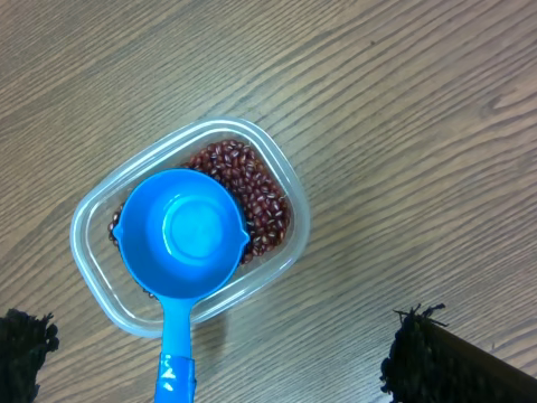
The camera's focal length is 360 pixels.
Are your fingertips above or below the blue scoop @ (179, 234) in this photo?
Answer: below
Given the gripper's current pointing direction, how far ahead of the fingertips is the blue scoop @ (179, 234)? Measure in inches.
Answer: approximately 6 inches
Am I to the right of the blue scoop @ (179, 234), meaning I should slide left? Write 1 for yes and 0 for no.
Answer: 1
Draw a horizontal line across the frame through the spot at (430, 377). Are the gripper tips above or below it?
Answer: above
